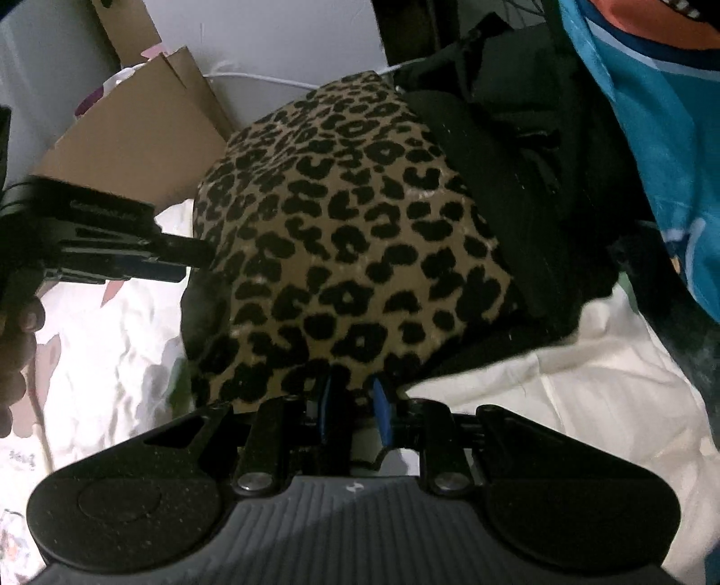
- Looking at this photo, what's the depth of point (123, 164) (metres)? Return JSON.
- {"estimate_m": 0.356}
- in the picture how much farther away point (286, 317) is than point (251, 539)
Report lengths in metres. Return JSON.
- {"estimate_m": 0.137}
- Who's farther from the camera here, point (141, 136) or point (608, 421)? Return JSON.
- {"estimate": "point (141, 136)"}
- Say the depth of point (508, 304). Report lengths in metres. Return JSON.
- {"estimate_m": 0.166}
- Depth to point (510, 351), please. Report lengths in metres. Return JSON.
- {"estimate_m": 0.172}
- If I drew a straight line from point (608, 421) to point (510, 351), how long would it be (metres)? Return JSON.
- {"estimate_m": 0.076}
